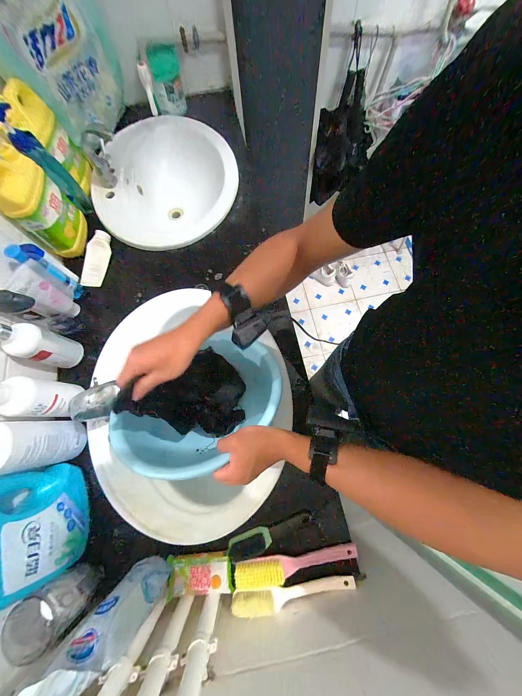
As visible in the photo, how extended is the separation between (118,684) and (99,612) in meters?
0.079

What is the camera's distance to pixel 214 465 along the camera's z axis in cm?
33.7

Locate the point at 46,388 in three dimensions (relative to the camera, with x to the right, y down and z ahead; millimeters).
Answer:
(-424, 80, 451)

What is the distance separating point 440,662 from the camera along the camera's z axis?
284 mm

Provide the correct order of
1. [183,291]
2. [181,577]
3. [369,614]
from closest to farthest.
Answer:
[369,614], [181,577], [183,291]

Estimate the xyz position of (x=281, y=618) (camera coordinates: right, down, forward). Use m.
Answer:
(0.033, 0.442, 0.373)

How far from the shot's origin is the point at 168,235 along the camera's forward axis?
851mm

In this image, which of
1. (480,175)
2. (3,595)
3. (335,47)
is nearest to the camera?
(480,175)

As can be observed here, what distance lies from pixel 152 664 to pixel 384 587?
37.4cm

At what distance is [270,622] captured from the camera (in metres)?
0.369

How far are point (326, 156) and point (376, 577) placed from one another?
1476mm

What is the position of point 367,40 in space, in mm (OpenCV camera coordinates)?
(359, -1042, 773)

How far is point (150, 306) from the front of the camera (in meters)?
0.598

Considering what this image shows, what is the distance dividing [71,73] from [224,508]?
1.166m

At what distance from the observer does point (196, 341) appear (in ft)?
1.052

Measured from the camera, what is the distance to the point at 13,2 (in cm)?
48.4

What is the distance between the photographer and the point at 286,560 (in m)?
0.423

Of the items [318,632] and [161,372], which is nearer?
[161,372]

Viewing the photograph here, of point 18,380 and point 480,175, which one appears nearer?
point 480,175

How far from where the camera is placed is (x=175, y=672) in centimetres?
31.1

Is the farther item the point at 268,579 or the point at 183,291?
the point at 183,291

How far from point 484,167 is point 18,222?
819 mm

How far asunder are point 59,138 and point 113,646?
1026mm
